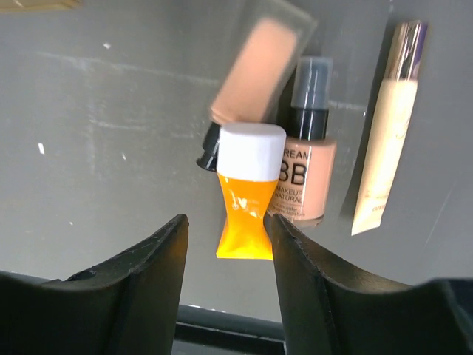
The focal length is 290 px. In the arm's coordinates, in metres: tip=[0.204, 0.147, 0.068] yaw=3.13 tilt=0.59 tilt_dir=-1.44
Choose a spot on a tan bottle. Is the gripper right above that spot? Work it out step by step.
Tan bottle: pixel (299, 197)
Going straight down, the gripper lands at: (232, 207)
Gap right in the picture ~ 0.037 m
Gap up in the picture ~ 0.006 m
Picture right, in the arm's axes = (cos(yaw), sin(yaw)) = (cos(3.13), sin(3.13)) = (-1.000, 0.012)
Picture up, in the arm's axes = (-sin(yaw), cos(yaw)) = (-0.012, -1.000)
Move = gap right * picture right + gap up * picture up = 0.037 * (-1.000, 0.012) + 0.006 * (-0.012, -1.000) = (-0.037, -0.006) m
Target = tip + move = (0.204, 0.147) + (-0.037, -0.006) = (0.167, 0.141) m
Length of the move = sqrt((-0.037)**2 + (-0.006)**2) = 0.037 m
Lined up (within 0.02 m)? 0.037 >= 0.02, so no
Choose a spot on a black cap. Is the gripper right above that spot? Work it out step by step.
Black cap: pixel (208, 162)
Going straight down, the gripper lands at: (232, 207)
Gap right in the picture ~ -0.017 m
Gap up in the picture ~ 0.022 m
Picture right, in the arm's axes = (cos(yaw), sin(yaw)) = (cos(3.13), sin(3.13)) = (-1.000, 0.012)
Picture up, in the arm's axes = (-sin(yaw), cos(yaw)) = (-0.012, -1.000)
Move = gap right * picture right + gap up * picture up = -0.017 * (-1.000, 0.012) + 0.022 * (-0.012, -1.000) = (0.017, -0.022) m
Target = tip + move = (0.204, 0.147) + (0.017, -0.022) = (0.221, 0.125) m
Length of the move = sqrt(0.017**2 + (-0.022)**2) = 0.028 m
Lined up (within 0.02 m)? 0.028 >= 0.02, so no
